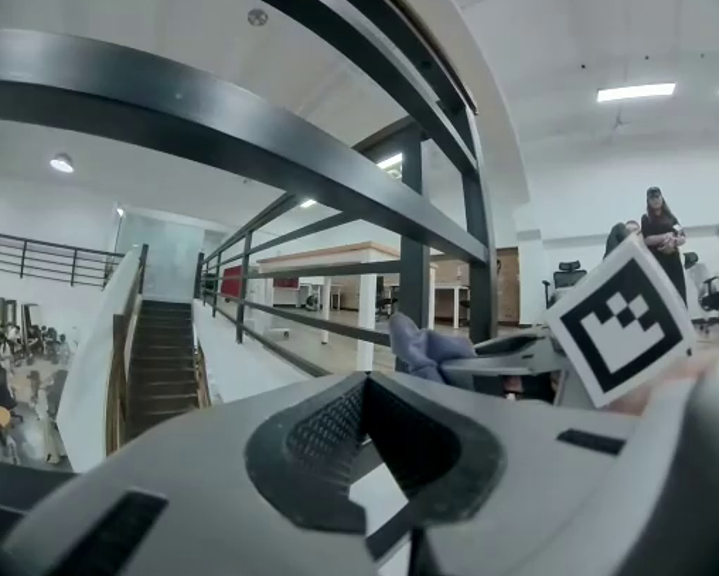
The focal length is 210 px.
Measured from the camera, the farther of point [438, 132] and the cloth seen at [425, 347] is point [438, 132].
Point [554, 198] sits 2.7 meters from the camera.
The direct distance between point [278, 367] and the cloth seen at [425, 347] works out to 1.1 meters.
